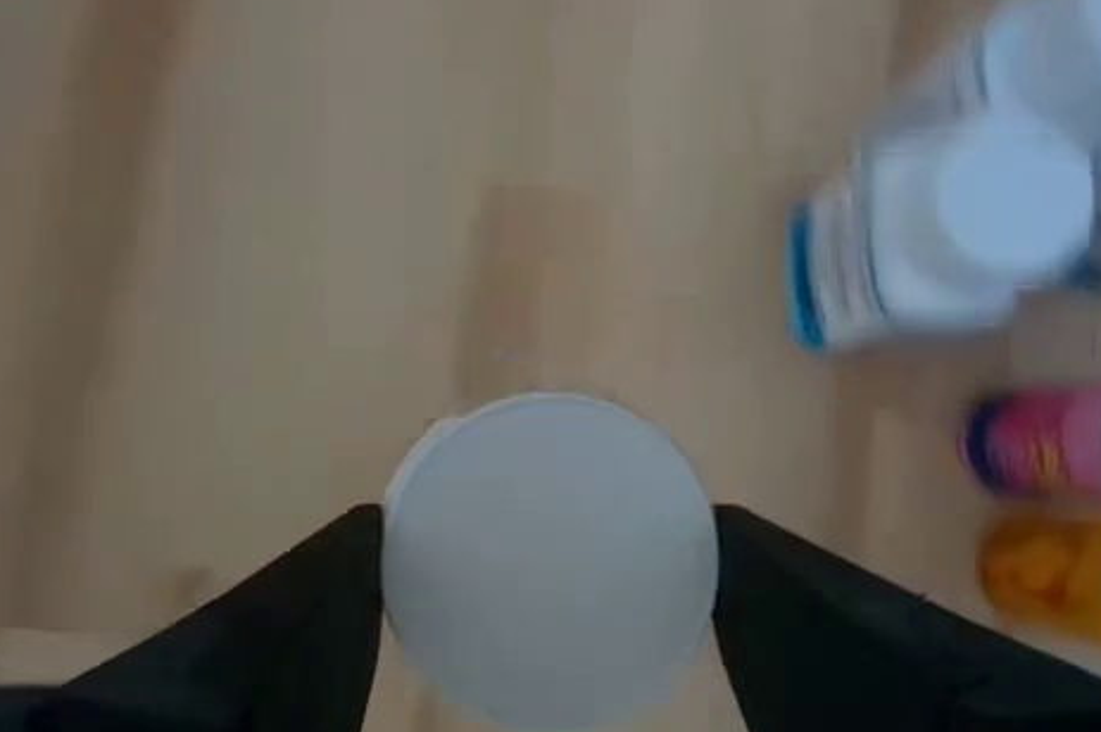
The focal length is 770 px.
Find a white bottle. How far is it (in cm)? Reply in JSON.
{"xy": [947, 229], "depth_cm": 18.1}
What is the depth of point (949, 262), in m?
0.184
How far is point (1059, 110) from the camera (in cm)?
18.8
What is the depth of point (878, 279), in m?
0.209
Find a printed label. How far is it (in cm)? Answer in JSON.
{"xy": [1037, 431], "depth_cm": 23.1}
